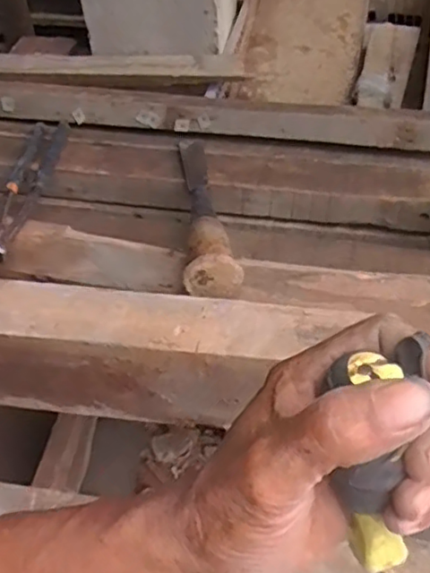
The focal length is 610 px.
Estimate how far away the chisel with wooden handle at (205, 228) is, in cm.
63.3
